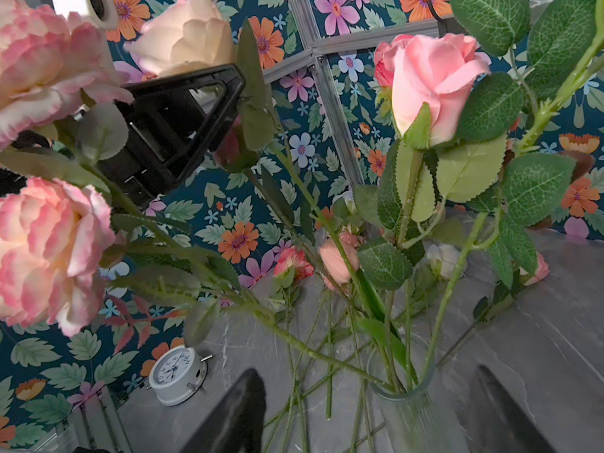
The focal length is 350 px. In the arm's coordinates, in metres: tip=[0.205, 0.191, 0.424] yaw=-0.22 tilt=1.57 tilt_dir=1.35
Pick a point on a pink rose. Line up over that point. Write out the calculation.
Pink rose: at (42, 244)
Where the gripper would land: below the image
Offset right in the image: about -0.124 m
Offset up in the image: about 0.057 m
Image right, in the arm's axes = (cos(yaw), sin(yaw)) = (cos(-0.22), sin(-0.22)) = (0.976, -0.218)
Image up, in the arm's axes = (-sin(yaw), cos(yaw)) = (0.218, 0.976)
Move = offset right * image right + offset up * image up = -0.124 * (0.976, -0.218) + 0.057 * (0.218, 0.976) = (-0.109, 0.083) m
Goal = tip + move = (0.205, 0.191) + (-0.109, 0.083) = (0.096, 0.274) m
Distance to move = sqrt((-0.109)^2 + 0.083^2) = 0.137 m
Lined up before moving (within 0.02 m)? 0.137 >= 0.02, so no
